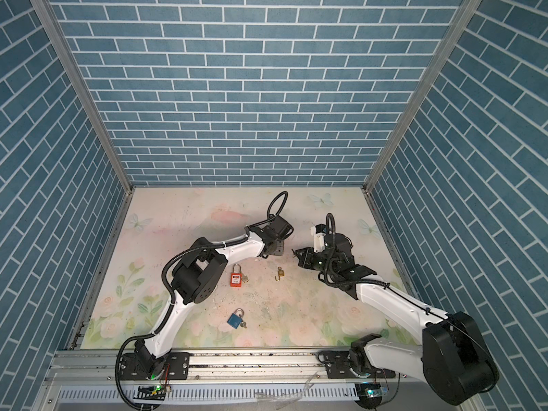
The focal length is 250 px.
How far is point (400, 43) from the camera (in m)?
0.800
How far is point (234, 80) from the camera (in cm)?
87.9
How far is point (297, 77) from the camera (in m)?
0.874
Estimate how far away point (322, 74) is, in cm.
86.7
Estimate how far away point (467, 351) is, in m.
0.443
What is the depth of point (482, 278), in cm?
68.5
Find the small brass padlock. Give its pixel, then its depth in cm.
(281, 272), 94.2 cm
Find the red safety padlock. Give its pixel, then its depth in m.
(236, 277), 0.917 m
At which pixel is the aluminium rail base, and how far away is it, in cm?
(74, 380), 73.2 cm
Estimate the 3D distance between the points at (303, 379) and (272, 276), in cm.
32.8
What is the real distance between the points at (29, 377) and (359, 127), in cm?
136.0
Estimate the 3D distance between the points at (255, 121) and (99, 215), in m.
0.733
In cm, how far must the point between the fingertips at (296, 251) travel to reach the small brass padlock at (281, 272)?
11.6
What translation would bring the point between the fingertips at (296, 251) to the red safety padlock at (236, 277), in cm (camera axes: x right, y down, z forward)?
-21.0, 10.1, 3.5
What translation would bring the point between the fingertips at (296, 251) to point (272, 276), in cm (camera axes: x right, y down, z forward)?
-7.6, 10.1, 5.9
